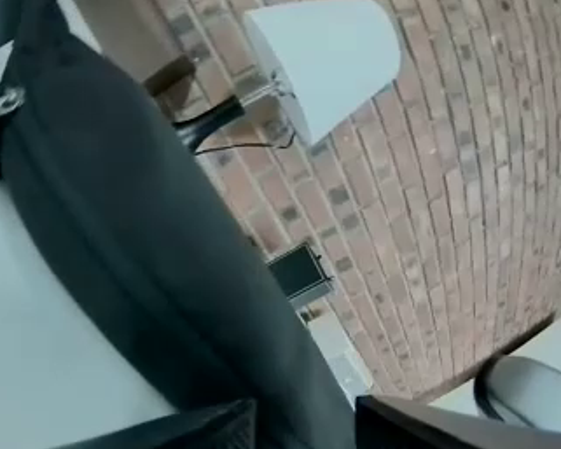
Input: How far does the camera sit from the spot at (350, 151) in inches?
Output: 22.2 inches from the camera.
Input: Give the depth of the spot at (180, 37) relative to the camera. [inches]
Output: Depth: 17.5 inches.
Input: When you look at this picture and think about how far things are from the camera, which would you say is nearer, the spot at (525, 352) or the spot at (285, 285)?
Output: I'd say the spot at (285, 285).
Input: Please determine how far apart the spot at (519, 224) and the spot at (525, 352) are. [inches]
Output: Looks like 29.9 inches.
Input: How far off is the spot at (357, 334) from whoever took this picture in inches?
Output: Roughly 31.0 inches.
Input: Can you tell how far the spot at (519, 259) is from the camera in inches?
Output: 30.0 inches from the camera.
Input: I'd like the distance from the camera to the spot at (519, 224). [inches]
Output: Somewhere near 27.4 inches.
